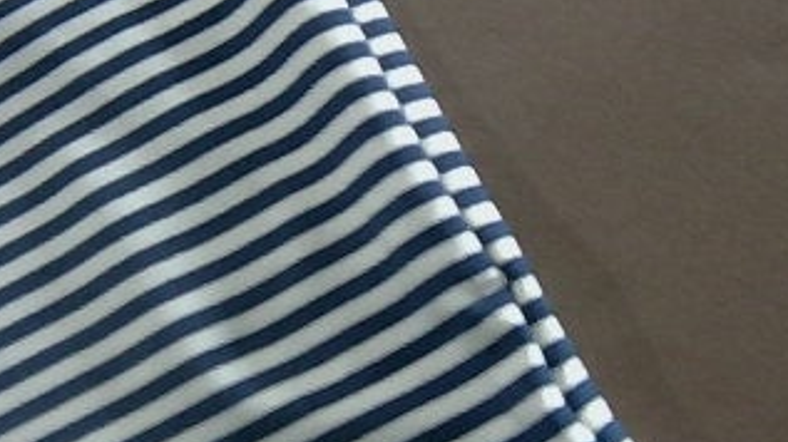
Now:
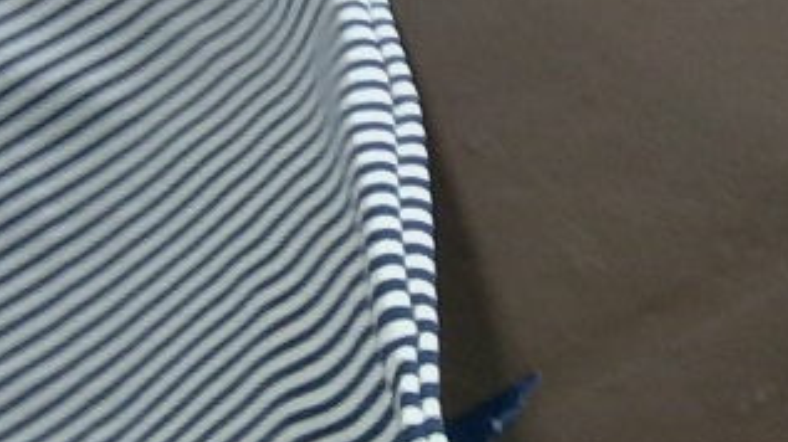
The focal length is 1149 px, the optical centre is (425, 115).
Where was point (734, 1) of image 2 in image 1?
out of view
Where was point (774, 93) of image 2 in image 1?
out of view
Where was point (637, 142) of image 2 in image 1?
[708, 342]
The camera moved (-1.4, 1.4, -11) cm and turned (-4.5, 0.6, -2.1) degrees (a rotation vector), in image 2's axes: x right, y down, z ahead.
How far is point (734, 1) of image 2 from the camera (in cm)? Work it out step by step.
Same point in image 1: out of view, so can't triangulate
Depth by eye ≈ 27.5 cm
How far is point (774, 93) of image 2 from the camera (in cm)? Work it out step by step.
Same point in image 1: out of view, so can't triangulate
Depth by eye ≈ 27.0 cm
